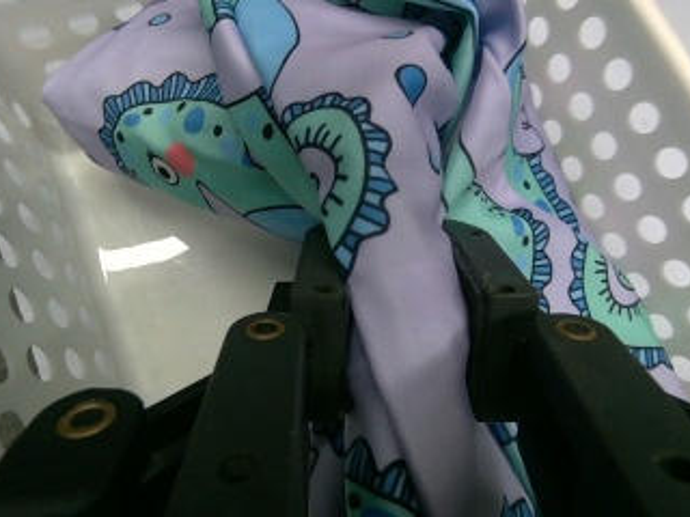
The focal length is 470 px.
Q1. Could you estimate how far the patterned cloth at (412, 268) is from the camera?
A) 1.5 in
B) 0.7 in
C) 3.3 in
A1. C

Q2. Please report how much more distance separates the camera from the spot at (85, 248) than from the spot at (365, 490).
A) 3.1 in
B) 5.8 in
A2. A

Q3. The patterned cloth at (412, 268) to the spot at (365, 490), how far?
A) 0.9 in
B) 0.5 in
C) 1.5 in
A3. C

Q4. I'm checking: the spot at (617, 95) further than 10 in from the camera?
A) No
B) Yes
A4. A

